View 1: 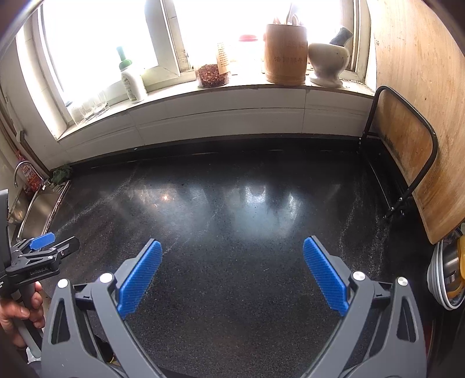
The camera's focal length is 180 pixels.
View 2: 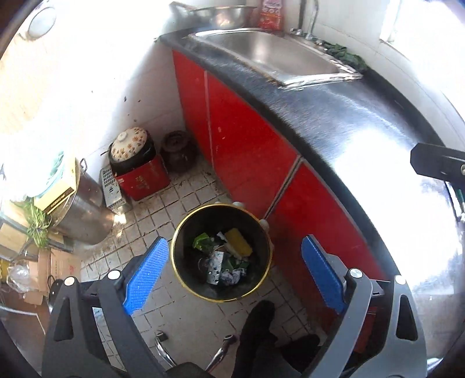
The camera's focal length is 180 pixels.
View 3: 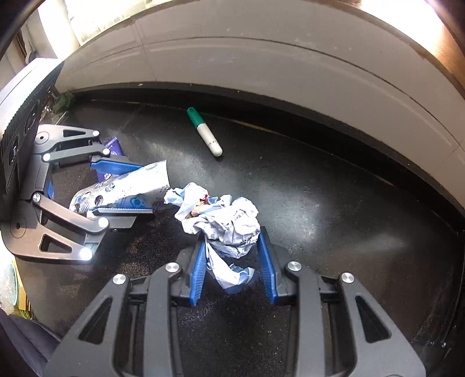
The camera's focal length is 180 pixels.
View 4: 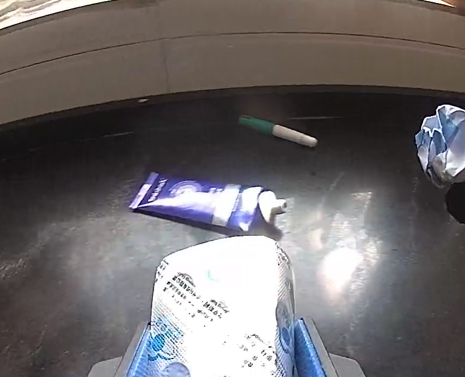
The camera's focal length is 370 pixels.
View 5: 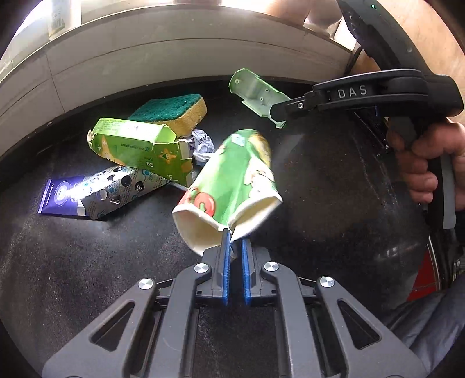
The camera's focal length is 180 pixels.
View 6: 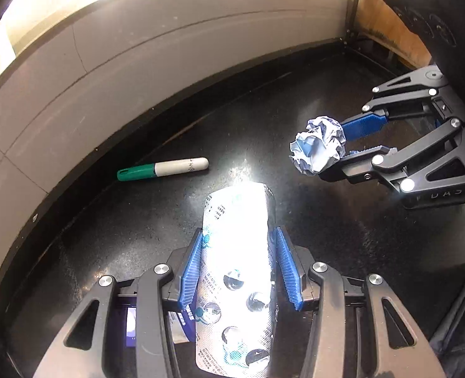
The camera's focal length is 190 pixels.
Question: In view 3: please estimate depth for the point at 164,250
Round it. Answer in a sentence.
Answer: It's roughly 6 inches from the lens.

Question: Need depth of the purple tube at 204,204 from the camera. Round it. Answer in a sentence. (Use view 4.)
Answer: It's about 14 inches away.

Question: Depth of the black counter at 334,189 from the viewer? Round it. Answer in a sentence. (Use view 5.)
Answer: That's 10 inches.

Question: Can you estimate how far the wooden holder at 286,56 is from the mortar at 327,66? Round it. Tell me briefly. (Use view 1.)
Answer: Just about 4 inches.

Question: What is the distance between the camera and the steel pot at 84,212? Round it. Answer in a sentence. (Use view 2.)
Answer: The depth is 26 inches.

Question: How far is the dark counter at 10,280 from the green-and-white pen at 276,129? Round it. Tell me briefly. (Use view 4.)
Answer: Around 13 inches.

